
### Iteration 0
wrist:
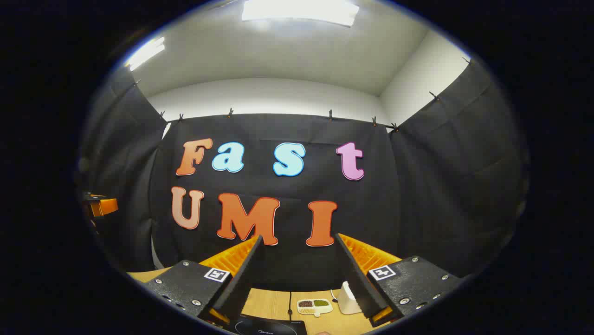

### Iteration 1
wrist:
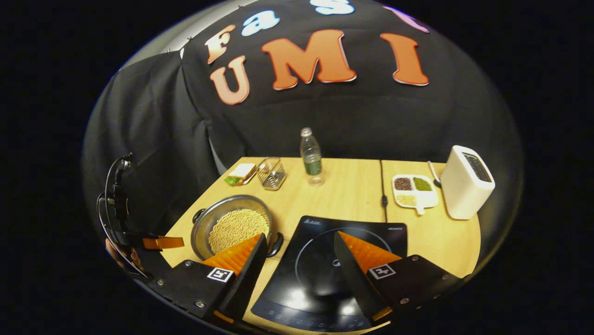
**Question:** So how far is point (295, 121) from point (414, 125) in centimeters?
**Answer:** about 54.3 centimeters

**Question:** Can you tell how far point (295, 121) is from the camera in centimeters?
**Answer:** about 64.5 centimeters

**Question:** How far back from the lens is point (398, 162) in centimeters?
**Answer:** about 54.4 centimeters

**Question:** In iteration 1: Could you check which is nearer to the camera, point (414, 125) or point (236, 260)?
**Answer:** point (236, 260)

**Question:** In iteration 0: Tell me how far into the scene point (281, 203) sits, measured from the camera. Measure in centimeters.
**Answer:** about 77.0 centimeters

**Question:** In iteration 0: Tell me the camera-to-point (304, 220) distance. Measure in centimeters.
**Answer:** about 75.3 centimeters

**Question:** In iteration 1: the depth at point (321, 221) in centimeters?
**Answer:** about 33.7 centimeters

